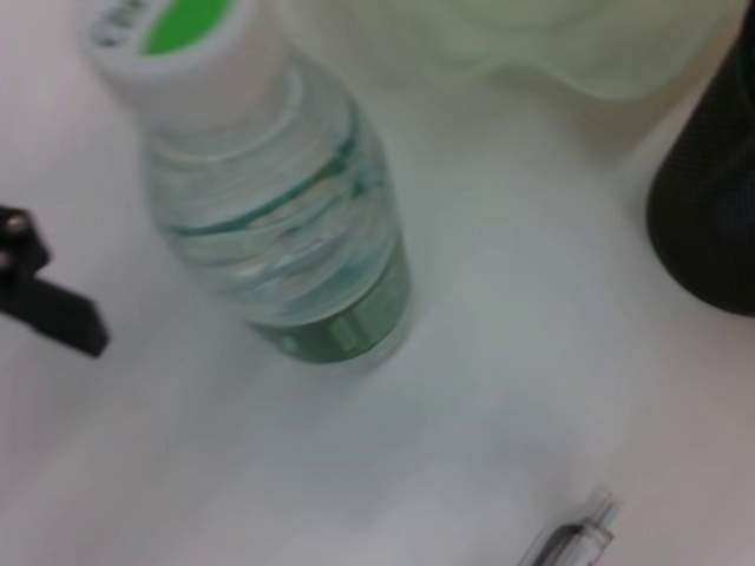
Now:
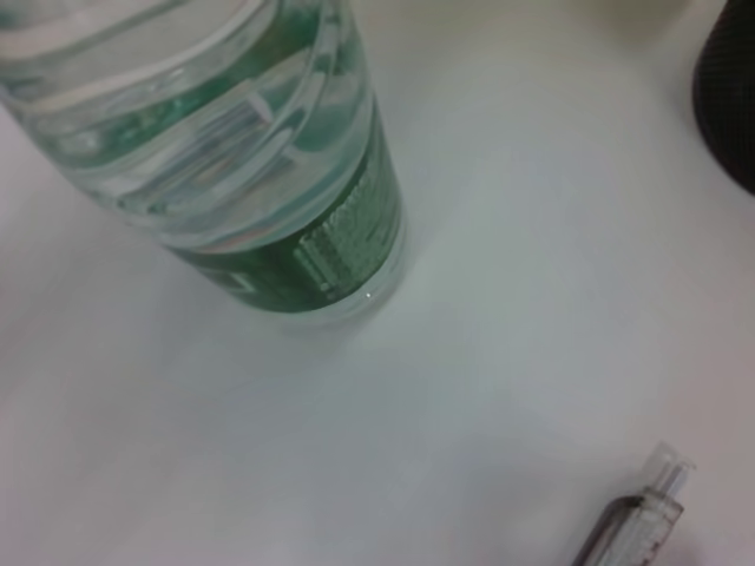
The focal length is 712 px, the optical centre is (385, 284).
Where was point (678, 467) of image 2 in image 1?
[612, 503]
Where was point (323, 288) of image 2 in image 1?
[347, 348]
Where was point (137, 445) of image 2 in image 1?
[186, 458]
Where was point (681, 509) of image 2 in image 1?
[611, 537]
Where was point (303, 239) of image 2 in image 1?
[339, 318]
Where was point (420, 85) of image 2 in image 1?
[430, 182]
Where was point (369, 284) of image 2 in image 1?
[381, 344]
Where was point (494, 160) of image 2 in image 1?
[485, 248]
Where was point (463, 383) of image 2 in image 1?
[449, 426]
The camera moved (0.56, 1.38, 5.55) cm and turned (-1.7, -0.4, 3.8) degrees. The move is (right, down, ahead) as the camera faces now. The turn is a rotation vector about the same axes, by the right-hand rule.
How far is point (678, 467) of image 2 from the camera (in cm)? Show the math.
In image 1: (612, 503)
Lens distortion: small
Corrected for the turn = (612, 503) rotated by (1.7, 0.4, -3.8) degrees = (629, 465)
Disparity in x = 629 − 678 = -49 px
Pixels from centre = 629 − 385 = 244 px
Depth = (focal length × move right − pixels from centre × move ahead) / disparity = (712 × 0.56 − 244 × 5.55) / (-49) = (398.72 − 1354.2) / (-49) = -955.48 / (-49) = 19.5 cm
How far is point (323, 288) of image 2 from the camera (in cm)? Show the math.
In image 1: (347, 348)
Lens distortion: small
Corrected for the turn = (347, 348) rotated by (1.7, 0.4, -3.8) degrees = (356, 329)
Disparity in y = 329 − 288 = 41 px
Pixels from centre = 329 − 284 = 45 px
Depth = (focal length × move down − pixels from centre × move ahead) / disparity = (712 × 1.38 − 45 × 5.55) / 41 = (982.56 − 249.75) / 41 = 732.81 / 41 = 17.9 cm
